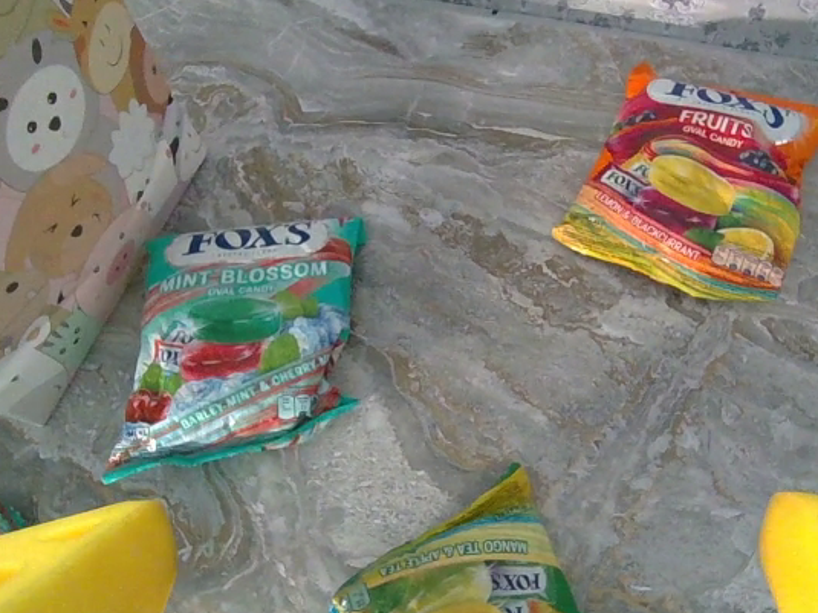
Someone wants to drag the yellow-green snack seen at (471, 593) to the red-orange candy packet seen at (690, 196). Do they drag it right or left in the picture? Right.
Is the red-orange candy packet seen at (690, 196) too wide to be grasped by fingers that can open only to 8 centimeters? Yes.
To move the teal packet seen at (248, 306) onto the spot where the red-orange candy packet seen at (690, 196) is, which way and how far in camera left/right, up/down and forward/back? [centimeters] Right by 25.0 centimeters, up by 6.4 centimeters and forward by 1.7 centimeters.
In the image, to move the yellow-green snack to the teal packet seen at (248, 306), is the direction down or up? Up.
